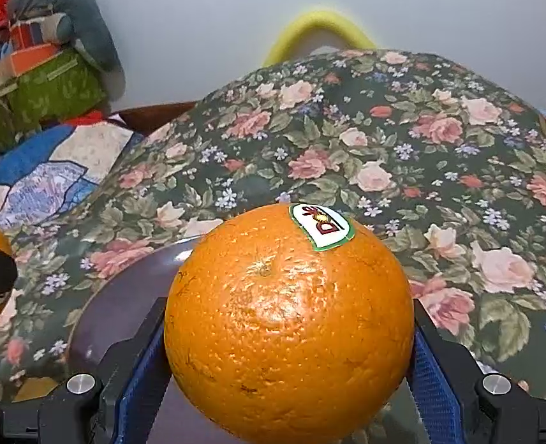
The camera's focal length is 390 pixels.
The estimated depth of the bed at column 425, row 144 from the camera is 42.3 cm.
Of the spot at pixel column 520, row 335 and the spot at pixel column 282, row 365, the one nearer the lens is the spot at pixel column 282, row 365.
For the spot at pixel column 309, row 164 versus the spot at pixel column 308, row 396, the deeper object is the spot at pixel column 309, row 164.
